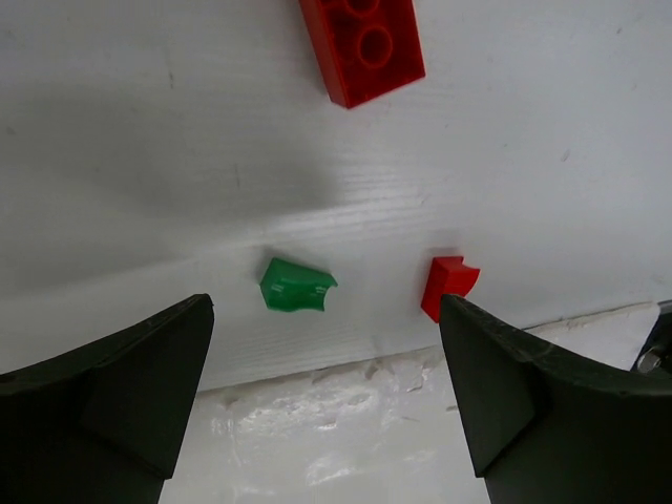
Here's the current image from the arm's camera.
Which is it in the photo: is the small green lego at [292, 288] to the left or to the right of the small red lego at [452, 277]?
[a] left
[b] right
Answer:
a
Would the small green lego at [292, 288] turn out narrow enough for fingers spreading to 4 cm?
[a] No
[b] Yes
Answer:
b
